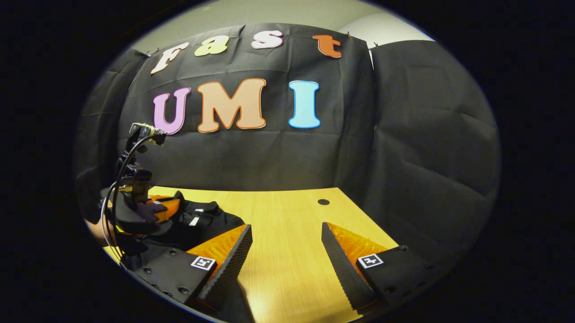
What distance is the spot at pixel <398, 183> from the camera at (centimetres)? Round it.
approximately 66cm
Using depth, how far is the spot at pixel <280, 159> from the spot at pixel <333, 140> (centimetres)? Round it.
approximately 31cm
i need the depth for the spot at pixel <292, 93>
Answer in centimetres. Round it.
approximately 64cm
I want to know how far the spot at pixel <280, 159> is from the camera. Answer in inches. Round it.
approximately 29in
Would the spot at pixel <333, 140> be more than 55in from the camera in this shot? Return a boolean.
false
